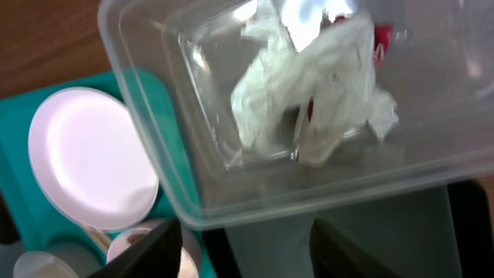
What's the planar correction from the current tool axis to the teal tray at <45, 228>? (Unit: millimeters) 312 millimeters left; 216 millimeters down.
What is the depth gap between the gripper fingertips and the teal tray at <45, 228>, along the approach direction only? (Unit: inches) 8.6 inches.
